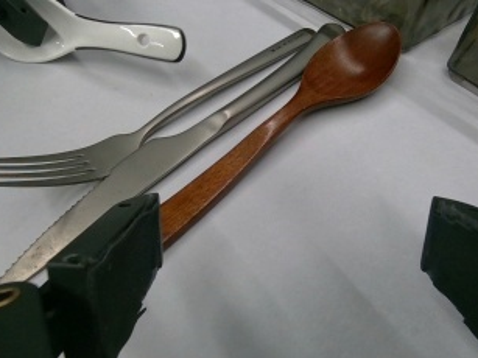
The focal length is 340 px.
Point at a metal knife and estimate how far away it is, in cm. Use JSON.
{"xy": [162, 151], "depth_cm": 15.8}
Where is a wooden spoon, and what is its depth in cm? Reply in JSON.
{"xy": [351, 66], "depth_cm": 17.5}
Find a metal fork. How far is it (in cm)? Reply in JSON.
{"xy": [83, 165], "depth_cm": 15.3}
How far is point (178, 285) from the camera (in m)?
0.12
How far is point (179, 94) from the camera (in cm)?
18.7
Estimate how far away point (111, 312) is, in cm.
6.4
